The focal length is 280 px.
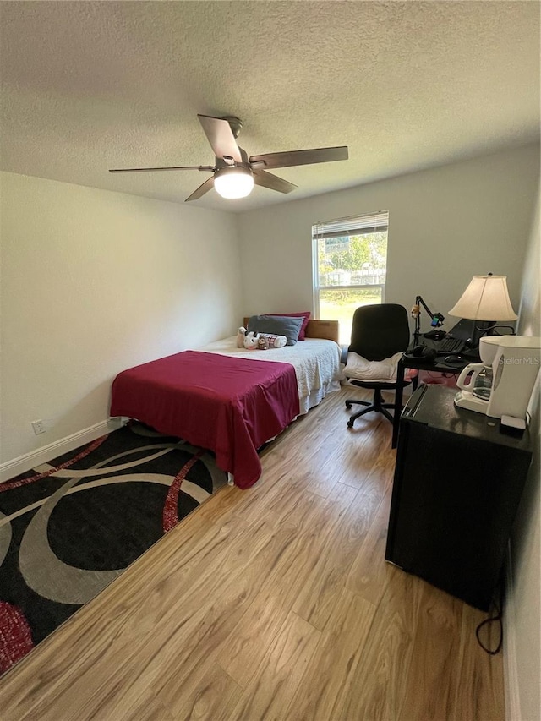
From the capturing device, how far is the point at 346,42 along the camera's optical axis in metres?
1.08

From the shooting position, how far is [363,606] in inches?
49.5

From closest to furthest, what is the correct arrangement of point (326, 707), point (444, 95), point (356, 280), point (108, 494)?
point (326, 707) < point (444, 95) < point (108, 494) < point (356, 280)

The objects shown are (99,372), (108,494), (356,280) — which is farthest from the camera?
(356,280)

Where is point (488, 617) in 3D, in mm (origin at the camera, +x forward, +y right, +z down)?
(1194, 921, 1088)

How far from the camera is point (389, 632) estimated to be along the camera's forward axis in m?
1.16

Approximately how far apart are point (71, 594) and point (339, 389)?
9.57 ft

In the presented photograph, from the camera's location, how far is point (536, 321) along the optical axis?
1.39 metres

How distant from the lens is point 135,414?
2600 mm

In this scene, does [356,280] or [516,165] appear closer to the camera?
[516,165]

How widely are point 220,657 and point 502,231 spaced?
3409 mm

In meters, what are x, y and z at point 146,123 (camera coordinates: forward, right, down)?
(1.54, -0.68, -1.29)

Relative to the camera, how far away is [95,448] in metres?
2.54

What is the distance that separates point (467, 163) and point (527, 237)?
81 centimetres

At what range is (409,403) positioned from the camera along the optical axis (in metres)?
1.35

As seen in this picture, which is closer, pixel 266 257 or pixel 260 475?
pixel 260 475

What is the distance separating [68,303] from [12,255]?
477mm

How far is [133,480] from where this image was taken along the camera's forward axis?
2.10 metres

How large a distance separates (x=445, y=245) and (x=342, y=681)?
3.13m

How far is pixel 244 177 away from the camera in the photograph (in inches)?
62.7

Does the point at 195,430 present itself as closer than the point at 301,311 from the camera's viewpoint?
Yes

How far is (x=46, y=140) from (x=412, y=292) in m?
3.13

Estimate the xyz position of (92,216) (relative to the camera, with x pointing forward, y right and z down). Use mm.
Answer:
(2510, -1583, -1278)
